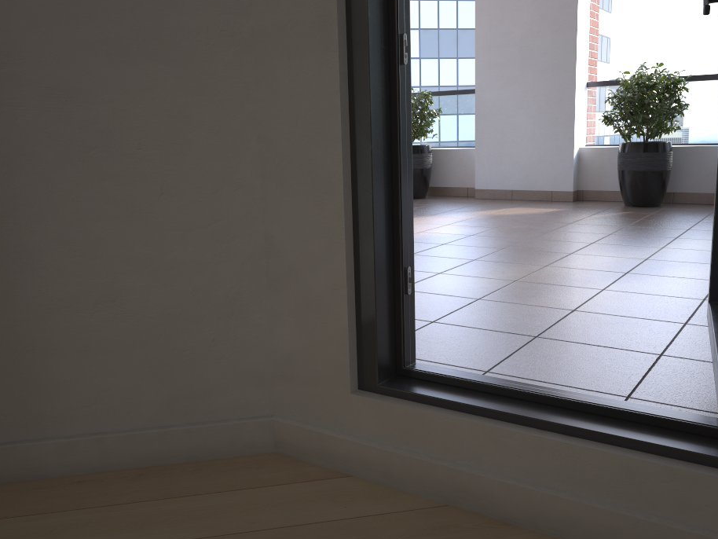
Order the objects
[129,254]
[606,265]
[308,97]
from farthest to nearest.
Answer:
[606,265] → [129,254] → [308,97]

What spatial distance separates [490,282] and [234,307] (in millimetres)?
1754

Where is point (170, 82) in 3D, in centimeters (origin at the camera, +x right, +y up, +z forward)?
(-43, 43, 159)

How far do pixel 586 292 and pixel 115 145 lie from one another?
208 centimetres

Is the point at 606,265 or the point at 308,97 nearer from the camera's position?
the point at 308,97

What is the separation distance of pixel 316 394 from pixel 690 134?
5.57m

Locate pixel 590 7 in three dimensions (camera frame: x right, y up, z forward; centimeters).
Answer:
(215, 244, 642)

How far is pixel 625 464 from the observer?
1283 millimetres

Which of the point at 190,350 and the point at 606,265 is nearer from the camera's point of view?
the point at 190,350

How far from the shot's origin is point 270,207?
167 centimetres

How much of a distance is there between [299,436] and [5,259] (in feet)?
2.63

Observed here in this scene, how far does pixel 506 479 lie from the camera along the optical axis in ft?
4.66

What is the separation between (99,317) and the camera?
1662 mm

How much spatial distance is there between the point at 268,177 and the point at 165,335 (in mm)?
457

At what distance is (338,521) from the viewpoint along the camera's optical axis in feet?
4.80

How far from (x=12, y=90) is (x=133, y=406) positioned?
78 cm

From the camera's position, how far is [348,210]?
1.56m

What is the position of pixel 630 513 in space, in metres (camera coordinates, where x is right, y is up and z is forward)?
(0.50, -0.45, 1.28)

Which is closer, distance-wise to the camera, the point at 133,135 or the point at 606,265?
the point at 133,135

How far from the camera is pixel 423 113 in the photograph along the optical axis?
700 centimetres

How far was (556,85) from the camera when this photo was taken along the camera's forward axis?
6368 millimetres

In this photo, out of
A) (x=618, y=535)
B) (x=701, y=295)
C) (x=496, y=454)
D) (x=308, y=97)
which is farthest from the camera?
(x=701, y=295)

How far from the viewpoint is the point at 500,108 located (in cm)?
671
